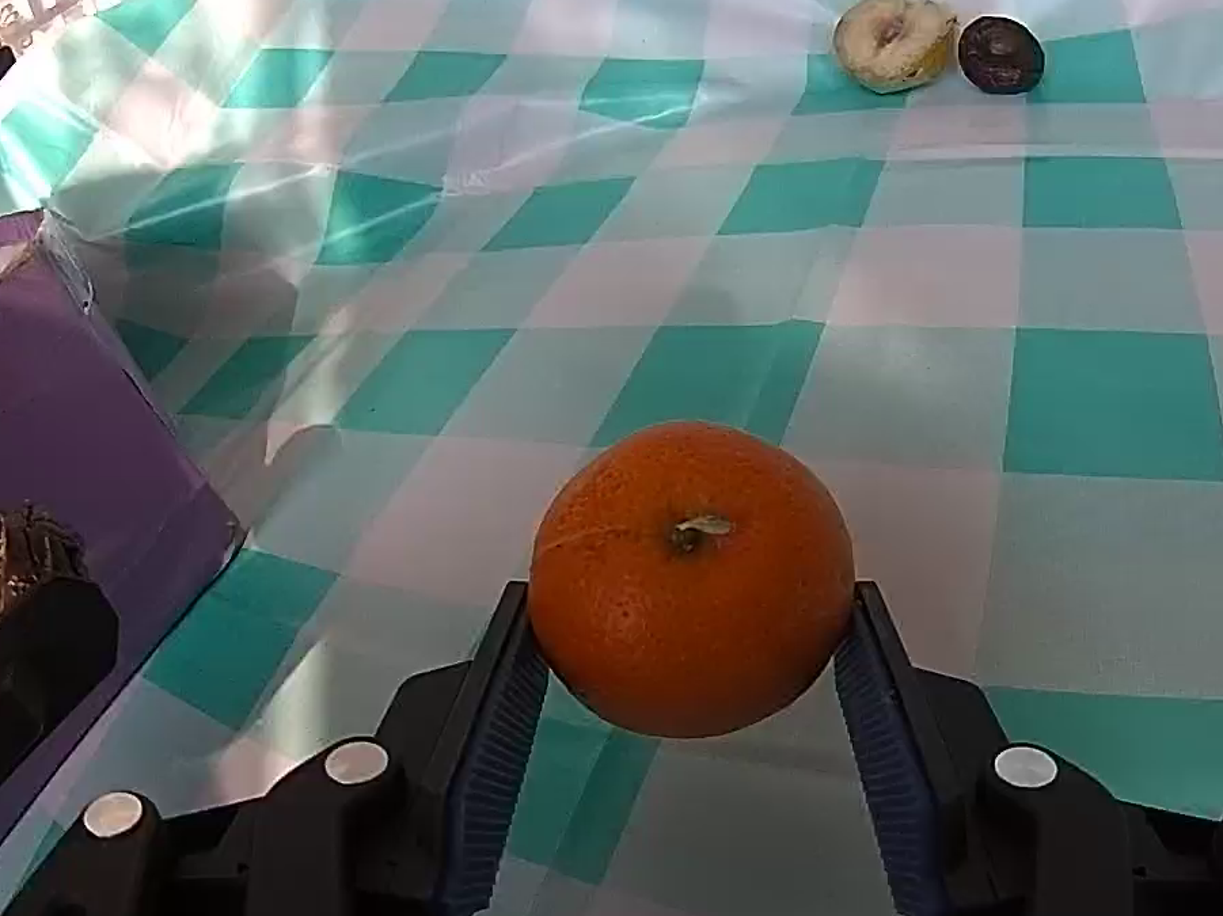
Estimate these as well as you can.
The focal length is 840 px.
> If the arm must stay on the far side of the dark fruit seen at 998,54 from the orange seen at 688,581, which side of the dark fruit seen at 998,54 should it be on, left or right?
Right
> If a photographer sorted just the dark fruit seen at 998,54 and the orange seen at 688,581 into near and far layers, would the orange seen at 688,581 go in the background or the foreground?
The foreground
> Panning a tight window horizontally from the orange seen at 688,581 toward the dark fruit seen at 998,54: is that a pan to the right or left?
Right
